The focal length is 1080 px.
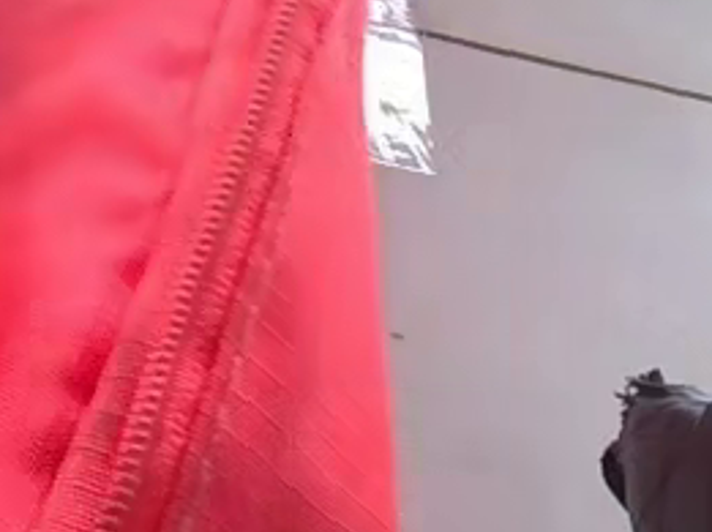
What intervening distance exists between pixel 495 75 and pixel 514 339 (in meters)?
0.05

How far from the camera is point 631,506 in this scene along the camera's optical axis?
3.95 inches

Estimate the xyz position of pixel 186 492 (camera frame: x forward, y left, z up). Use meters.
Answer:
(0.084, 0.013, -0.018)

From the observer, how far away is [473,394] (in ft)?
0.45

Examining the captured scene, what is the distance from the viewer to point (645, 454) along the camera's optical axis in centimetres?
10.0

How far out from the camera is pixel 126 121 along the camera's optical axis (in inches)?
4.58

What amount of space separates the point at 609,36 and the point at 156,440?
5.01 inches

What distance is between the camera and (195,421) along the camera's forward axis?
84 mm

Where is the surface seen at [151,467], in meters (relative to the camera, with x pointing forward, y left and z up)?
(0.083, 0.016, -0.016)

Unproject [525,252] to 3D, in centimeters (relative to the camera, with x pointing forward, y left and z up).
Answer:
(15.5, -2.2, 0.2)

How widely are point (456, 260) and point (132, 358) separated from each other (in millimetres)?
72

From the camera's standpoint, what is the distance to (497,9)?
184mm

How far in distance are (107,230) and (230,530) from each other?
0.04m

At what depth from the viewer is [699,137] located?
7.04 inches

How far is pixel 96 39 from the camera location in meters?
0.12

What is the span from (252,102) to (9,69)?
36mm

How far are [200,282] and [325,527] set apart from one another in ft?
0.08

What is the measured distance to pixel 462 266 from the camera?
0.15 m
